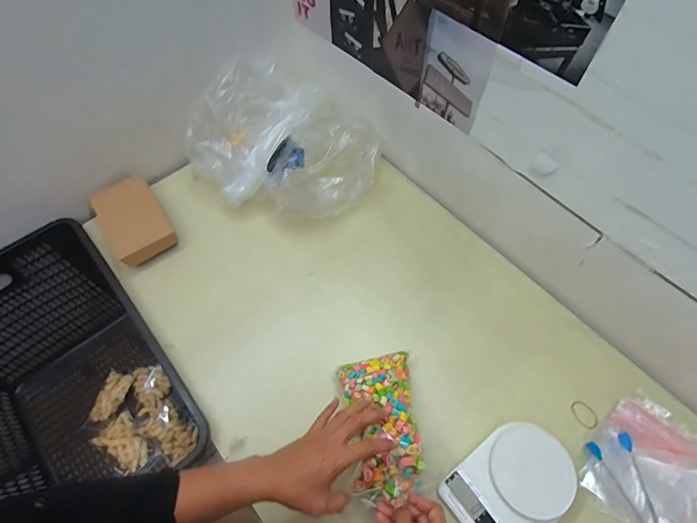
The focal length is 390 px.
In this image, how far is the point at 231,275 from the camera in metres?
0.755

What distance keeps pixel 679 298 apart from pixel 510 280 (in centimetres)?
25.3

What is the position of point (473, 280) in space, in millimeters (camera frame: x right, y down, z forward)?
(239, 36, 743)

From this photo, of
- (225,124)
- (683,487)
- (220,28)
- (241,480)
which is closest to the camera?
(241,480)

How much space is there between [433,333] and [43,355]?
91.7 cm

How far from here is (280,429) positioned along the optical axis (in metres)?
0.632

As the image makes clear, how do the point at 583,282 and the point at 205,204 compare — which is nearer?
the point at 583,282

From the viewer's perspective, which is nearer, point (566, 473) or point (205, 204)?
point (566, 473)

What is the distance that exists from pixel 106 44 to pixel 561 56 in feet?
2.296

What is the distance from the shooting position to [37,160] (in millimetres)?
711

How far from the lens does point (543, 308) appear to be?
2.318ft

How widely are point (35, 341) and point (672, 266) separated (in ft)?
4.031

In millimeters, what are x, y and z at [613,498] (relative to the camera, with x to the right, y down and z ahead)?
(373, 334, 547)

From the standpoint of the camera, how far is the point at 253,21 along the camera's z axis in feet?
2.535

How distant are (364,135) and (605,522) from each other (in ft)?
2.383

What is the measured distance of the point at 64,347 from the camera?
3.134 ft

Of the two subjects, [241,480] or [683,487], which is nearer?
[241,480]

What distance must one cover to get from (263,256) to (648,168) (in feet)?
2.007

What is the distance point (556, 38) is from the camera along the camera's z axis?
44.7 centimetres

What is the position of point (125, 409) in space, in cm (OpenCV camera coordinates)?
(-50.2, 33.3, 87.5)

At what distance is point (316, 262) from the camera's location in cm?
76.7

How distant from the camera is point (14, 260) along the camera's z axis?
2.516 ft

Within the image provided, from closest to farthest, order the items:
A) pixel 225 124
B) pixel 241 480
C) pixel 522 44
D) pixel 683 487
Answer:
pixel 241 480
pixel 522 44
pixel 683 487
pixel 225 124
